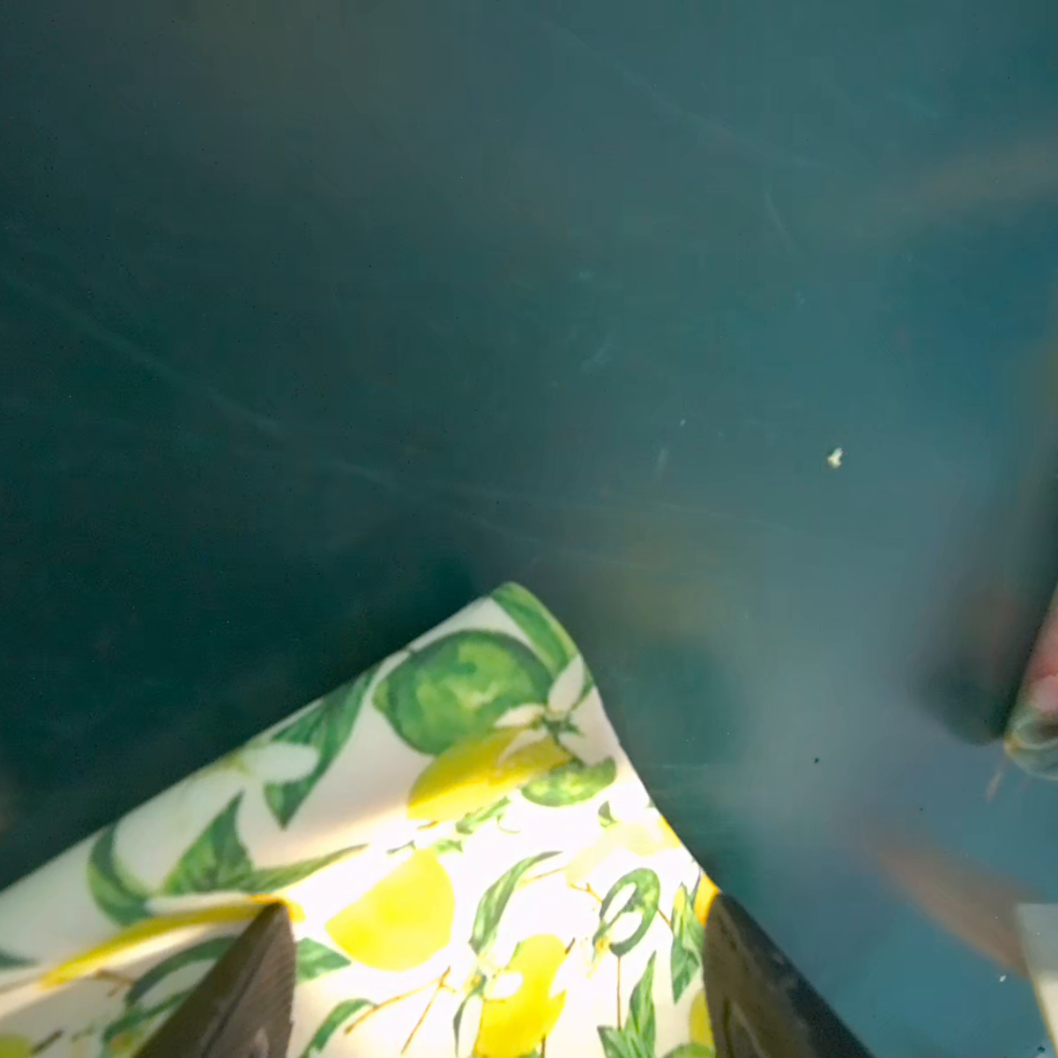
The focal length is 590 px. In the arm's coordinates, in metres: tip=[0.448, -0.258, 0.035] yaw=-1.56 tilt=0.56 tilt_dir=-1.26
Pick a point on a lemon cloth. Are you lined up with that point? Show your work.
Lemon cloth: pixel (472, 857)
Where the gripper would land: (487, 853)
Gap right in the picture ≈ -0.003 m
Gap up in the picture ≈ 0.000 m
Picture right, in the arm's axes = (cos(yaw), sin(yaw)) = (cos(-1.56), sin(-1.56)) = (0.011, -1.000)
Picture up, in the arm's axes = (-sin(yaw), cos(yaw)) = (1.000, 0.011)
Move = gap right * picture right + gap up * picture up = -0.003 * (0.011, -1.000) + 0.000 * (1.000, 0.011) = (0.000, 0.003) m
Goal = tip + move = (0.448, -0.258) + (0.000, 0.003) = (0.448, -0.255) m
Distance to move = sqrt(0.000^2 + 0.003^2) = 0.003 m
Lined up (within 0.02 m)? 0.003 < 0.02, so yes
